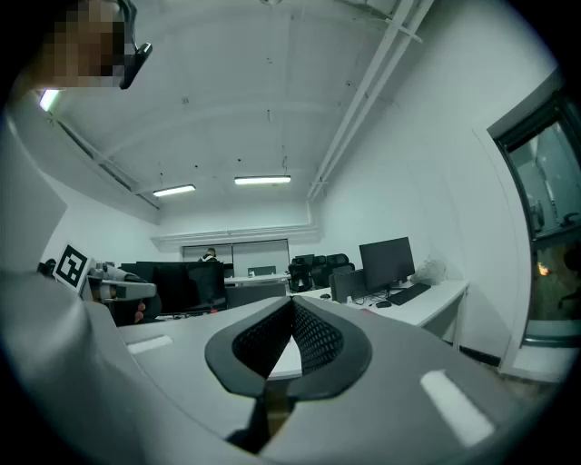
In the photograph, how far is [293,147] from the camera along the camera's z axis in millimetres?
2652

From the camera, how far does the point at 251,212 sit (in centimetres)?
399.1

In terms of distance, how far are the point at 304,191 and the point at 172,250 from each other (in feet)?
15.359

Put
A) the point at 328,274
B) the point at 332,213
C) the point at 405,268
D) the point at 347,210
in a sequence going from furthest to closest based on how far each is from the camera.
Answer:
the point at 332,213, the point at 347,210, the point at 328,274, the point at 405,268

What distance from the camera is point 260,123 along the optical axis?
203.4 centimetres

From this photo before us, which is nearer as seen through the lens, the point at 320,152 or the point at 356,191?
the point at 356,191

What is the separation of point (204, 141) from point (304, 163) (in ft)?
7.397

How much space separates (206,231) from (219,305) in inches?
126.99

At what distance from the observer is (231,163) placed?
9.312 feet

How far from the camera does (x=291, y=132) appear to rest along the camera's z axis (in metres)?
2.280

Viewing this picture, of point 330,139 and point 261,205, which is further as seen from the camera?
point 261,205

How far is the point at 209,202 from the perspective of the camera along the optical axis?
3883 millimetres

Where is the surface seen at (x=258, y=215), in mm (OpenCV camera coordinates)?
(-1036, -405, 3993)

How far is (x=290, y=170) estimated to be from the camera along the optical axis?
322.5 cm

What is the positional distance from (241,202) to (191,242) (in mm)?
2051

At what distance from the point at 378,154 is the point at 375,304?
6.186 feet

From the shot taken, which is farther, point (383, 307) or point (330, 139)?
point (330, 139)

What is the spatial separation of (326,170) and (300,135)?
34.95 inches

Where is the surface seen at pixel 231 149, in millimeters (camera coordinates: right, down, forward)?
(-1273, -1668, 2474)

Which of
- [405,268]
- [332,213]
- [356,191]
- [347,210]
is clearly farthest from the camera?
[332,213]

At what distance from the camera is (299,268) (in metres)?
3.158

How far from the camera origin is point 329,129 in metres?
2.235

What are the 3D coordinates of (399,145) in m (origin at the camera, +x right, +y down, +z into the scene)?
(1.268, -0.990, 1.219)
